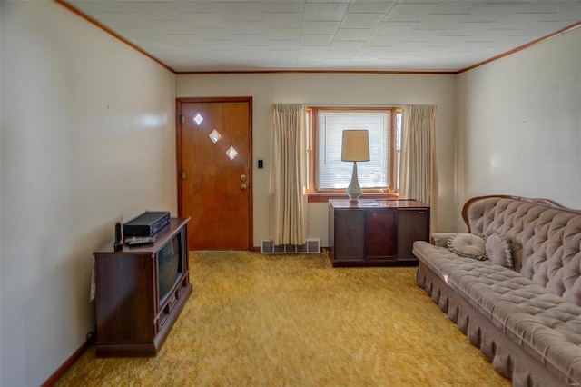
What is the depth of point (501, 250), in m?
3.145
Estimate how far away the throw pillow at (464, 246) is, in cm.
339.8
